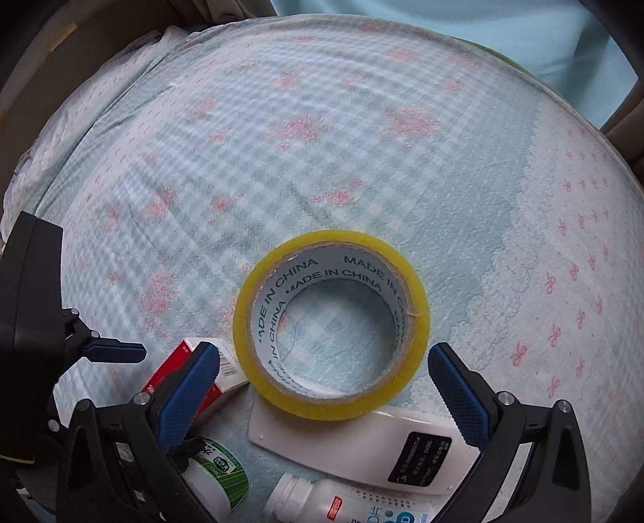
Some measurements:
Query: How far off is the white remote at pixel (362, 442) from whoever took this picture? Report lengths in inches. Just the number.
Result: 4.6
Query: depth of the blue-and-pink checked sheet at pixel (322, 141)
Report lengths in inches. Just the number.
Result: 7.5
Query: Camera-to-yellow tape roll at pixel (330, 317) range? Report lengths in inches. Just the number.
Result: 6.0
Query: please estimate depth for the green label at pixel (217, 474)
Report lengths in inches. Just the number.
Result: 4.9
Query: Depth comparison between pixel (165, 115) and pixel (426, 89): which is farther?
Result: pixel (165, 115)
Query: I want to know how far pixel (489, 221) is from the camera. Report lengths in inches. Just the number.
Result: 5.9
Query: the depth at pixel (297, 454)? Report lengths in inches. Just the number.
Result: 4.8
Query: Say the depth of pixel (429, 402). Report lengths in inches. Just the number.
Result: 5.1
